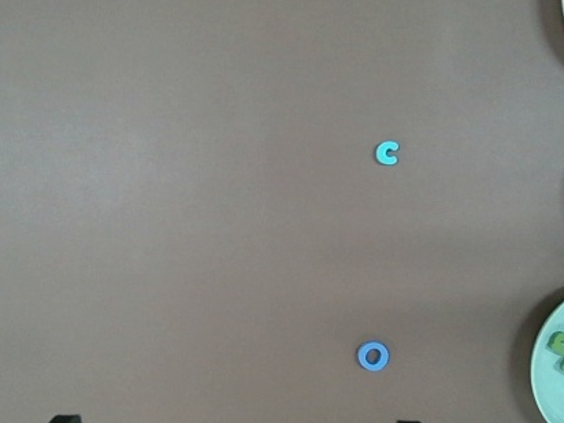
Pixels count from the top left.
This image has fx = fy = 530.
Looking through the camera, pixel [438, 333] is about 59.2 cm away.
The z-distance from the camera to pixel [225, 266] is 58.3 cm.
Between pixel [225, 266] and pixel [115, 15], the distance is 29.2 cm.
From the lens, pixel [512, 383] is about 59.6 cm away.
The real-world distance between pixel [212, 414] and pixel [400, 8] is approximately 49.1 cm.
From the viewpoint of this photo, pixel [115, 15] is 57.2 cm away.
